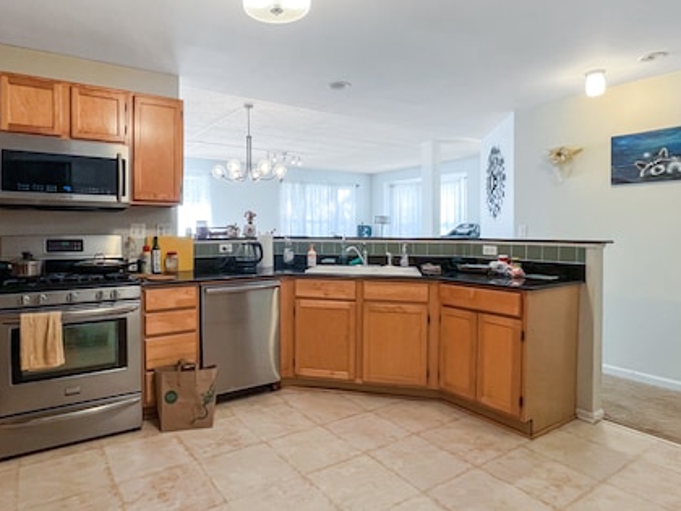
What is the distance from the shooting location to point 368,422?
9.39 ft

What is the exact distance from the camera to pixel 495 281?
2.99 metres

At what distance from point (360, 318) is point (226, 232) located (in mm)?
1394

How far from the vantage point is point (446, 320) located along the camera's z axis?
3.16 meters

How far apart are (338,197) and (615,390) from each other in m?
7.38

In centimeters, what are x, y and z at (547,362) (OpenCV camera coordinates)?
(124, 65, 290)

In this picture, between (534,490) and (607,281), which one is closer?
(534,490)

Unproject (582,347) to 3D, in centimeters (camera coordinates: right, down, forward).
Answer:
(157, 60, 315)

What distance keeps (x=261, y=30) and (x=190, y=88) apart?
1407 millimetres

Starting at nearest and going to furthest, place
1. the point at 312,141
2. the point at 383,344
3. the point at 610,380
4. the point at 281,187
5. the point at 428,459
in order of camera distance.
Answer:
1. the point at 428,459
2. the point at 383,344
3. the point at 610,380
4. the point at 312,141
5. the point at 281,187

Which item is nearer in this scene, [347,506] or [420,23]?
[347,506]

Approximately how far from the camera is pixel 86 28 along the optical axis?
95.1 inches

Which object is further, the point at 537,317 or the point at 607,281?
the point at 607,281

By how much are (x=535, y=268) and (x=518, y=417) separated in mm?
1061

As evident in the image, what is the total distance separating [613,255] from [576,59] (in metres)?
1.70

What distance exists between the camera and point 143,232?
3.22m

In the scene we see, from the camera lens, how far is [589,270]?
122 inches

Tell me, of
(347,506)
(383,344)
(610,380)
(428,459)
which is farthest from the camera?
(610,380)

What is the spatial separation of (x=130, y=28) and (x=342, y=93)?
1.94 m

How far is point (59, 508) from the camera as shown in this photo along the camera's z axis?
1813mm

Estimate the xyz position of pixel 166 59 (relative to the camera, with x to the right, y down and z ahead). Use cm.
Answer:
(-126, -140, 293)

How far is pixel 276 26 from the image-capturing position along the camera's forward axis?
256 centimetres

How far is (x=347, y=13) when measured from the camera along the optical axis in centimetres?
244
